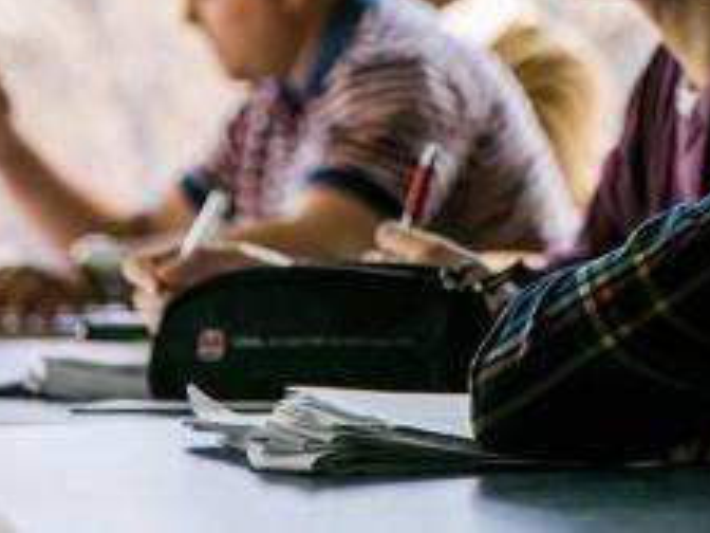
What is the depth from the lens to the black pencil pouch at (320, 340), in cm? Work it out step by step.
Edges: (152, 335), (486, 329)
Actual size across the view ~ 20.0 cm
Size in the image = sqrt((486 - 152)**2 + (335 - 329)**2) = 334 px
Focal length ~ 3200 px
Depth = focal length * actual size / size in the image = 3200 * 20.0 / 334 = 191.6 cm
